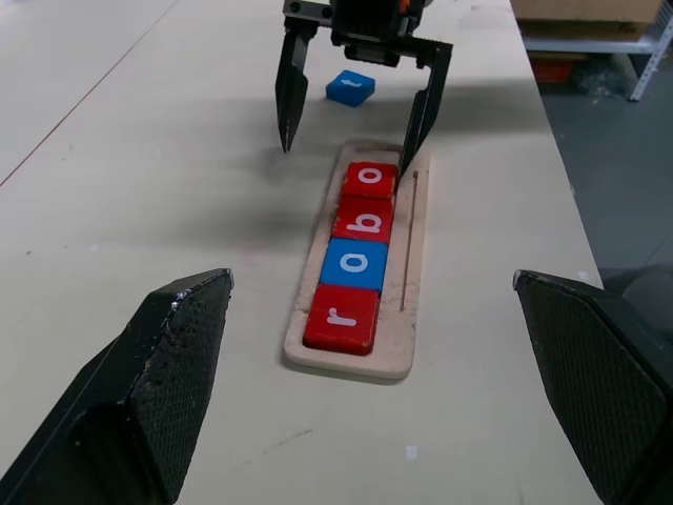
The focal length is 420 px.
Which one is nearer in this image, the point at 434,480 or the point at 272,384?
the point at 434,480

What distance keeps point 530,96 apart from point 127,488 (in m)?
0.366

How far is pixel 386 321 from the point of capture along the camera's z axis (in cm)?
19.5

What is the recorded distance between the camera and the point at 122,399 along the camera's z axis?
0.056m

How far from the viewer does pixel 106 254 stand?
0.236 meters

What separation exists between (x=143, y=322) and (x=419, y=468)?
0.130 metres

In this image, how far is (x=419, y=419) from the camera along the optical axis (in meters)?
0.170

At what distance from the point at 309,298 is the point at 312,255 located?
28 millimetres

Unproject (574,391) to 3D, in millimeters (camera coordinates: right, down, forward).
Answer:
(45, 26, 77)

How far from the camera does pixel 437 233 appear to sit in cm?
23.6

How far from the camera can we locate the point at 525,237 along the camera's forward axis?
0.231m

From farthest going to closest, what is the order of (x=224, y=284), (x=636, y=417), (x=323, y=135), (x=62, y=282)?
1. (x=323, y=135)
2. (x=62, y=282)
3. (x=224, y=284)
4. (x=636, y=417)

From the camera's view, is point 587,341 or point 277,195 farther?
point 277,195

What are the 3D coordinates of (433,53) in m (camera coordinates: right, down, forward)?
(0.057, -0.117, 0.237)

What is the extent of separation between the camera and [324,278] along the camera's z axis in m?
0.207

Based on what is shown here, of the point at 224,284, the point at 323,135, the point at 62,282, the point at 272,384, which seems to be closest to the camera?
the point at 224,284

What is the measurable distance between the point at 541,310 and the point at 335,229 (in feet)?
0.481

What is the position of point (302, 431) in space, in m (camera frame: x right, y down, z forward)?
(-0.013, 0.072, 0.169)

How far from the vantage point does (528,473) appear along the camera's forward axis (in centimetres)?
15.4

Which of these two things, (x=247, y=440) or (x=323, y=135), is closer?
(x=247, y=440)

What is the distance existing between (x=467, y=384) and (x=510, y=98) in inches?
9.81

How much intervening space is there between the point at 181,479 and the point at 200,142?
0.877 feet

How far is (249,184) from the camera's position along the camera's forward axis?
268mm
